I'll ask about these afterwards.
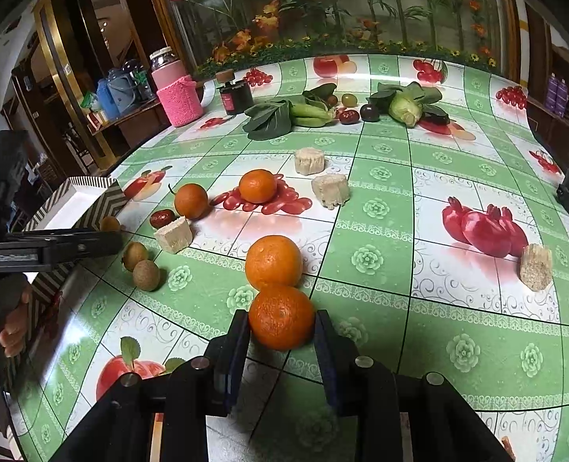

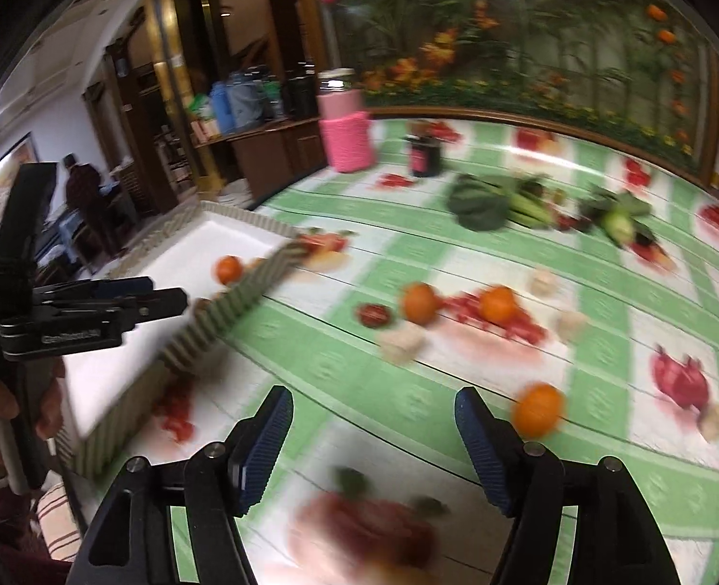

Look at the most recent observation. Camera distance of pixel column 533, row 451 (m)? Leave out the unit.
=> 0.066
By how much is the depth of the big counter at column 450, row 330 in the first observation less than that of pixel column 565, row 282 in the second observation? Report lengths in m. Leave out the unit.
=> 0.124
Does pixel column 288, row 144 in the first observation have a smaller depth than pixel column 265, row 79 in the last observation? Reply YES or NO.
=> YES.
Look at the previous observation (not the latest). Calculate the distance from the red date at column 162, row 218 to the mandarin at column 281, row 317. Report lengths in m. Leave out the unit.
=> 0.159
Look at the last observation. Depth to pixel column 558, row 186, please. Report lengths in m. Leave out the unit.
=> 0.378
